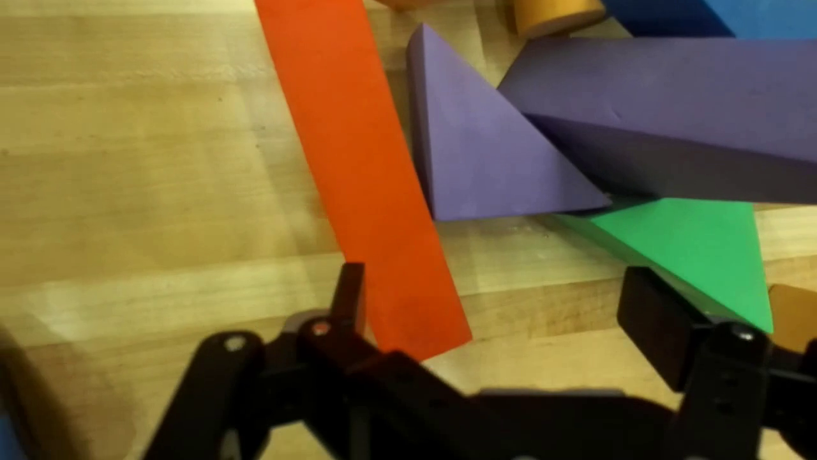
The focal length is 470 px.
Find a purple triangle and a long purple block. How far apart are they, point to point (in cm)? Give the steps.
Purple triangle: at (494, 173), depth ≈ 17.9 cm
Long purple block: at (679, 115), depth ≈ 14.3 cm
Difference across the image ≈ 5.2 cm
Depth difference = 17.9 - 14.3 = 3.6 cm
Straight-line distance = √(difference across the image² + depth difference²) = √(5.2² + 3.6²) = 6.3 cm
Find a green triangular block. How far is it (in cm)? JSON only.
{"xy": [687, 238], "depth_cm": 19.6}
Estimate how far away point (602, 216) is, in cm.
18.8
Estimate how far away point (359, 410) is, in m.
0.091
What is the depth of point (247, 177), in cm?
20.0
